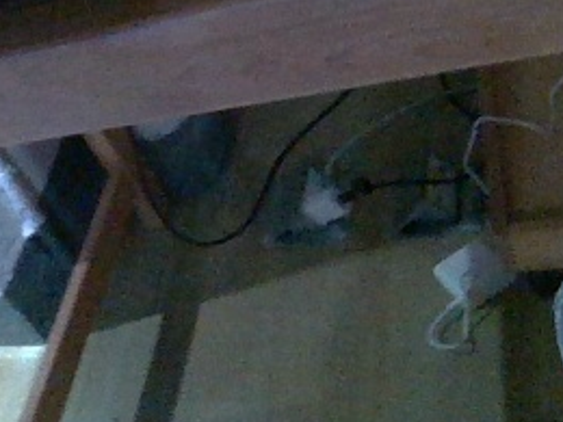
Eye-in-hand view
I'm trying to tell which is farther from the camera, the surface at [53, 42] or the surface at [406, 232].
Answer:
The surface at [406, 232].
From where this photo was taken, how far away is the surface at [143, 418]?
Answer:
About 111.2 centimetres.
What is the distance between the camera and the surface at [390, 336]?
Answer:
About 107.7 centimetres.
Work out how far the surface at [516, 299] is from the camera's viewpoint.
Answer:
About 105.0 centimetres.
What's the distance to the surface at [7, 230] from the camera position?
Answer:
About 114.9 centimetres.
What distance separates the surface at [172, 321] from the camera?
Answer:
About 120.1 centimetres.
